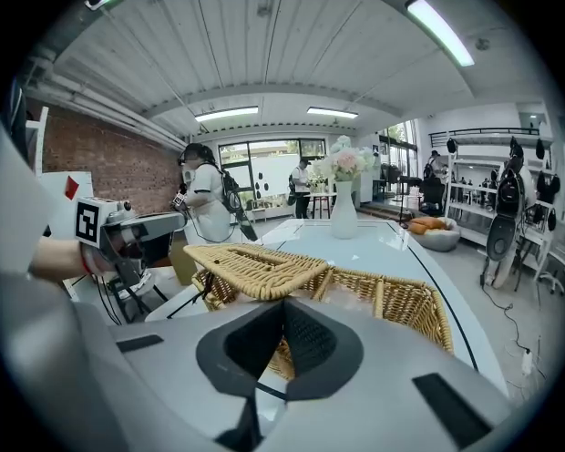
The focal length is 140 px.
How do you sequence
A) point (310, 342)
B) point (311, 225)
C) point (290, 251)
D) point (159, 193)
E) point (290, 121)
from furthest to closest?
1. point (290, 121)
2. point (159, 193)
3. point (311, 225)
4. point (290, 251)
5. point (310, 342)

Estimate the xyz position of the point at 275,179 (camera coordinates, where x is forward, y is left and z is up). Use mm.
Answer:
(4510, 231, 1561)

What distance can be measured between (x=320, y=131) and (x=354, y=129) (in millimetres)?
1418

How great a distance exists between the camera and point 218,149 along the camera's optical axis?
372.6 cm

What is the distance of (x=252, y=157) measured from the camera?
413.9cm

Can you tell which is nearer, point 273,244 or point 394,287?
point 394,287

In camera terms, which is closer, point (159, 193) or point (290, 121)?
point (159, 193)

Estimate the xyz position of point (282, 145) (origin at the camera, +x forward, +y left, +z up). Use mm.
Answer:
(4231, -13, 2712)

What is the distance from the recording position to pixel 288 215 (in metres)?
4.635

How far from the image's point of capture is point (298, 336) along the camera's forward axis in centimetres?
9.1

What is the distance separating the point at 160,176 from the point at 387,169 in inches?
291.23

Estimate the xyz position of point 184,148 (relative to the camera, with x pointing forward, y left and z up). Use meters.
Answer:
(3.138, 2.790, 2.211)

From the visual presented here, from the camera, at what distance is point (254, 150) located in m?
4.088

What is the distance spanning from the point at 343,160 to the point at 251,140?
14.901 feet

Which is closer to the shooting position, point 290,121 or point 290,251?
point 290,251

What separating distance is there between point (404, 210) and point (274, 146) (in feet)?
14.253

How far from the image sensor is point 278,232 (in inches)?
25.46

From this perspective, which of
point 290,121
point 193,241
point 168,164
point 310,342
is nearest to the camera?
point 310,342

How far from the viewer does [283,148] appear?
4267 millimetres

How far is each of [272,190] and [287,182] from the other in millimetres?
600

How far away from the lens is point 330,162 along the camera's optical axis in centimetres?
39.0

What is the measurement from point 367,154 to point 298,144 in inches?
185.50

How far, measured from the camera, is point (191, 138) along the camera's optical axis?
125.95 inches
